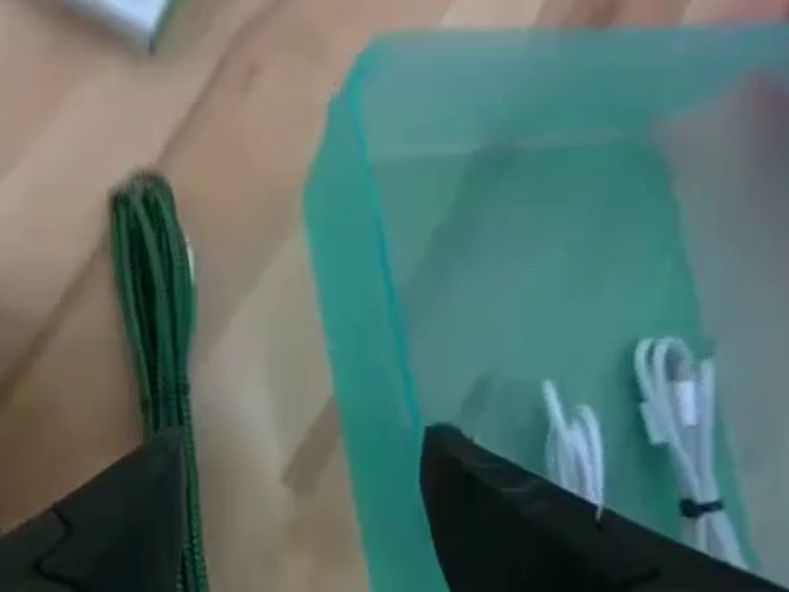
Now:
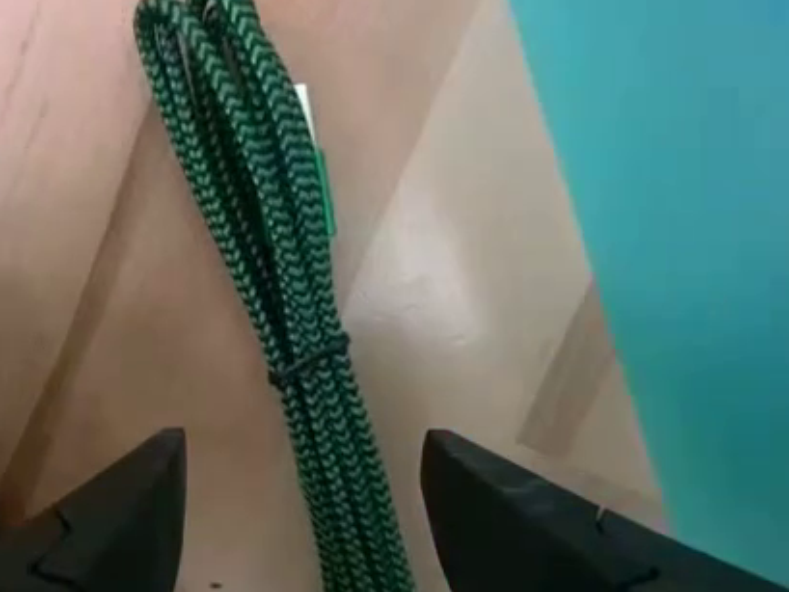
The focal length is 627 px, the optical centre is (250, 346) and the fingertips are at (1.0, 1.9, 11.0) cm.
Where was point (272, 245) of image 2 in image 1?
[158, 325]
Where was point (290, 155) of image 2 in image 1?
[178, 282]
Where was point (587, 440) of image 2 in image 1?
[322, 487]
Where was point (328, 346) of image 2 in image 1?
[179, 391]
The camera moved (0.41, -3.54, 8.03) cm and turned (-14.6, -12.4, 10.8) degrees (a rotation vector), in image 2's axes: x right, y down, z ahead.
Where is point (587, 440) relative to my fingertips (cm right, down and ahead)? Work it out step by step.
Match in image 1: (322, 487)
Lens distortion: small
Corrected for the turn = (322, 487) rotated by (14.6, 12.4, -10.8) degrees = (473, 299)
Parallax in y = 299 - 440 = -141 px
Pixels from centre = 299 - 346 = -47 px
Depth = (focal length × move down - pixels from centre × move ahead) / parallax = (627 × (-3.54) - (-47) × 8.03) / (-141) = (-2219.58 - (-377.41)) / (-141) = -1842.17 / (-141) = 13.1 cm
Right of the camera = (x - centre x) × depth / focal length = (587 - 250) × 13.1 / 627 = 7.0 cm
Down from the camera = (y - centre y) × depth / focal length = (440 - 346) × 13.1 / 627 = 2.0 cm
From the fingertips = (right, down, depth) - fingertips = (7.0, 2.0, 13.1) - (1.0, 1.9, 11.0) = (6.0, 0.1, 2.1) cm
Would the fingertips close on that exact spot? no
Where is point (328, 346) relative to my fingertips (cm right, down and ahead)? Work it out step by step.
Match in image 1: (179, 391)
Lens distortion: small
Corrected for the turn = (179, 391) rotated by (14.6, 12.4, -10.8) degrees = (310, 230)
Parallax in y = 230 - 346 = -116 px
Pixels from centre = 230 - 346 = -116 px
Depth = (focal length × move down - pixels from centre × move ahead) / parallax = (627 × (-3.54) - (-116) × 8.03) / (-116) = (-2219.58 - (-931.48)) / (-116) = -1288.1 / (-116) = 11.1 cm
Right of the camera = (x - centre x) × depth / focal length = (328 - 250) × 11.1 / 627 = 1.4 cm
Down from the camera = (y - centre y) × depth / focal length = (346 - 346) × 11.1 / 627 = 0.0 cm
From the fingertips = (right, down, depth) - fingertips = (1.4, 0.0, 11.1) - (1.0, 1.9, 11.0) = (0.4, -1.9, 0.1) cm
Would the fingertips close on that exact spot? maybe
